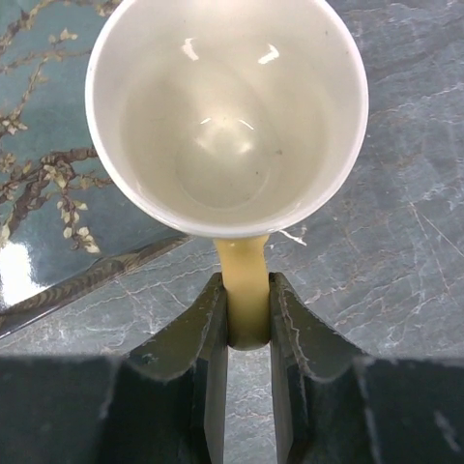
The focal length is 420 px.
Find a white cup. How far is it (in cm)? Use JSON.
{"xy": [226, 81], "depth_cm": 15.8}
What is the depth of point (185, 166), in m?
0.178
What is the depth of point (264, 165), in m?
0.183
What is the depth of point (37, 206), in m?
0.223
